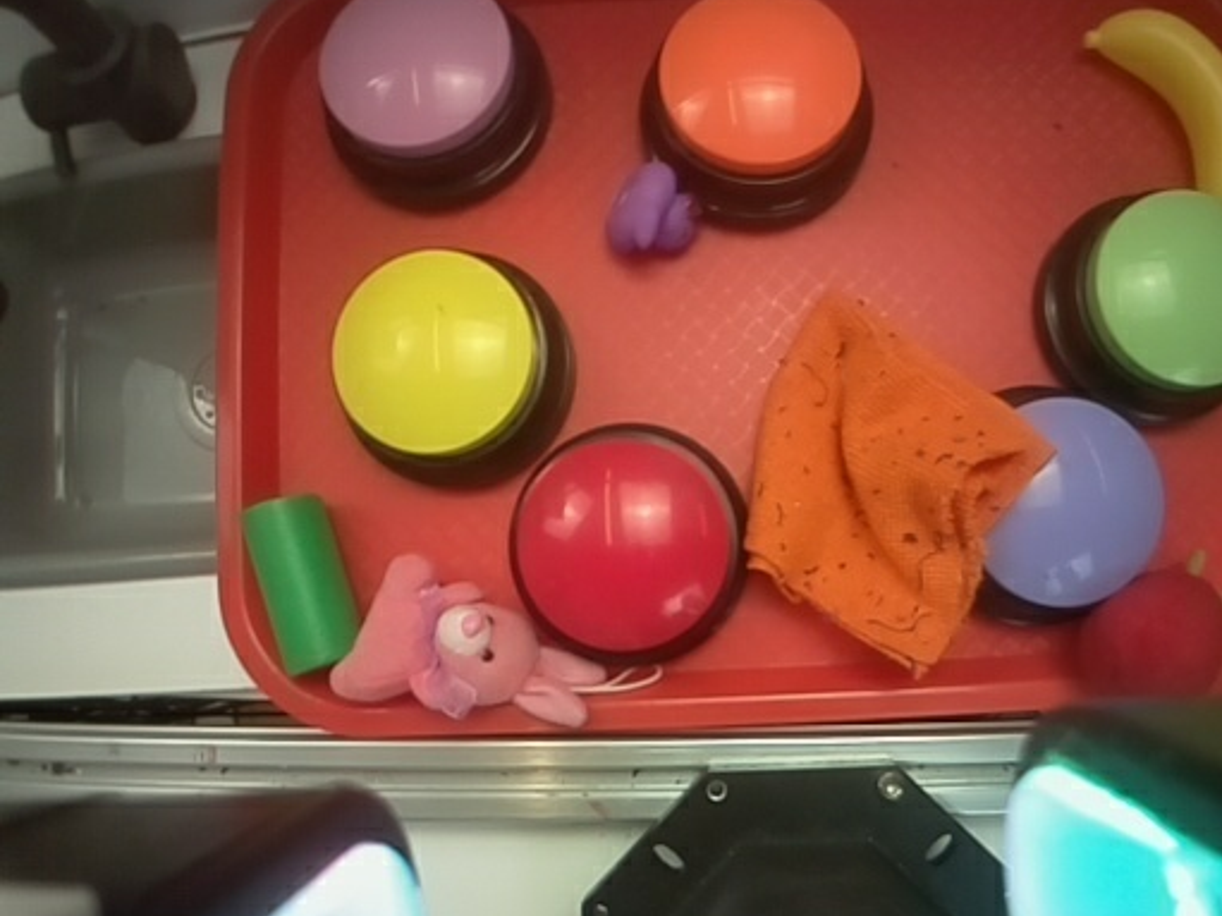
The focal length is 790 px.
To shove the bluish-lavender button at (1086, 496) toward the middle of the image, which side of it do you press on, right or left?
right
Counting the bluish-lavender button at (1086, 496) and the mauve-purple button at (422, 60), how many lie further left in the image than the mauve-purple button at (422, 60): one or none?
none
To keep the mauve-purple button at (422, 60) in the shot while discarding one half, right or left, which half goes?
right
Suppose two grippers wait at opposite side edges of the image. Which one, right or left, has the shorter reach to the red tray at (960, 204)?
right
